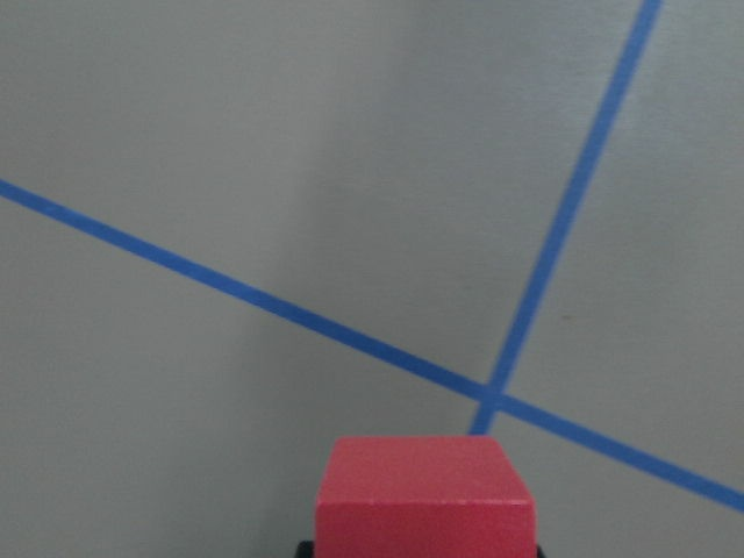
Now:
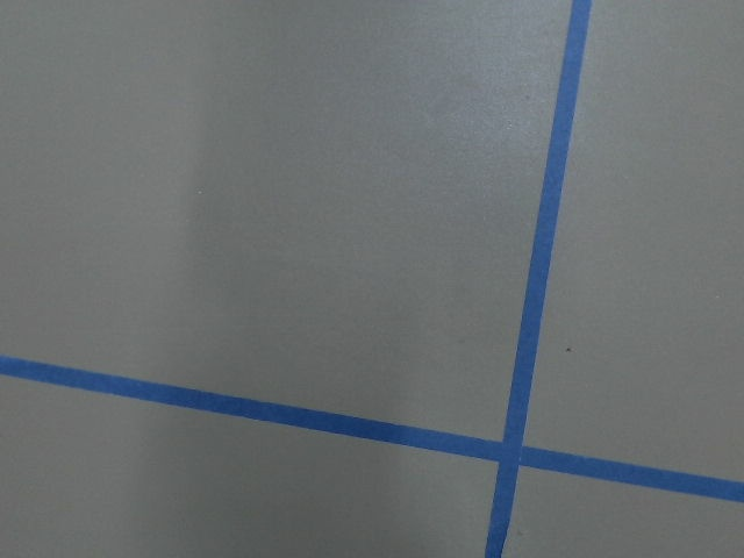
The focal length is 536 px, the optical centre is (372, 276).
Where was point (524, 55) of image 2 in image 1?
[589, 33]
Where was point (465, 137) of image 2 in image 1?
[515, 102]
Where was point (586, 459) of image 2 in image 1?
[559, 418]
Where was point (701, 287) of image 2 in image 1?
[709, 286]
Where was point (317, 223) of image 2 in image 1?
[363, 156]
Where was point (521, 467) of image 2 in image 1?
[499, 412]
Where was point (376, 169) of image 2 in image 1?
[426, 116]
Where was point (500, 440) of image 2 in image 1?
[485, 383]
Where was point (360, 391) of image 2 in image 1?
[370, 312]
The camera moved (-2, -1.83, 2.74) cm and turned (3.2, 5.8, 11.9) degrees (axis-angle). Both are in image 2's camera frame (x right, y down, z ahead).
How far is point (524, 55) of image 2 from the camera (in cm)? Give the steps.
Match in image 1: (589, 33)
Lens distortion: small
Corrected for the turn = (589, 33) rotated by (-3.2, -5.8, -11.9) degrees = (476, 43)
Parallax in x = 476 - 524 = -48 px
Pixels from centre = 476 - 372 = 104 px
Depth = (focal length * move right - pixels from centre * move ahead) / parallax = (536 * (-2) - 104 * 2.74) / (-48) = (-1072 - 284.96) / (-48) = -1356.96 / (-48) = 28.3 cm
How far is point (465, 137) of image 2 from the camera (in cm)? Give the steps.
Match in image 1: (515, 102)
Lens distortion: small
Corrected for the turn = (515, 102) rotated by (-3.2, -5.8, -11.9) degrees = (422, 118)
Parallax in x = 422 - 465 = -43 px
Pixels from centre = 422 - 372 = 50 px
Depth = (focal length * move right - pixels from centre * move ahead) / parallax = (536 * (-2) - 50 * 2.74) / (-43) = (-1072 - 137) / (-43) = -1209 / (-43) = 28.1 cm
